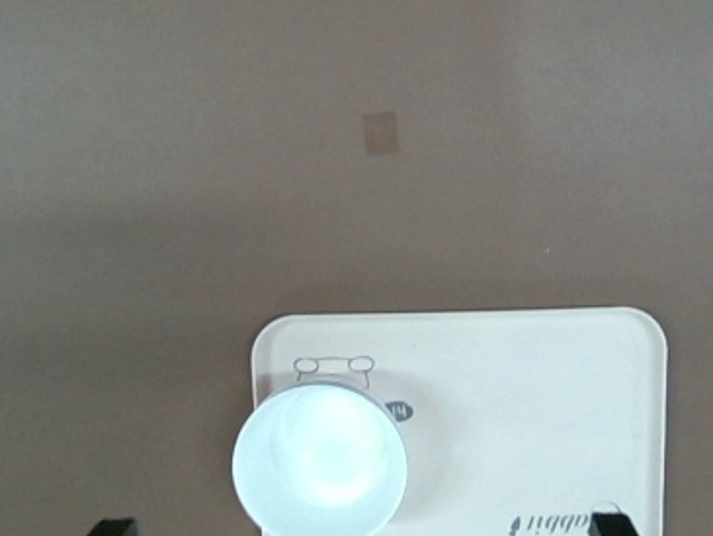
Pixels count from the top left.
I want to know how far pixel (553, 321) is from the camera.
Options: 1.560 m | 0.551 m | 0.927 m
0.551 m
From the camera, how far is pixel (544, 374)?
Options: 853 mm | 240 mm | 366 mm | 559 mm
559 mm
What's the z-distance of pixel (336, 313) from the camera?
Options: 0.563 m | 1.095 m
0.563 m
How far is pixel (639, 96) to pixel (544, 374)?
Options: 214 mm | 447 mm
214 mm
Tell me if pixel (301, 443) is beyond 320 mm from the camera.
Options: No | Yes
Yes
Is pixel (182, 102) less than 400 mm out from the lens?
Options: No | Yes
No
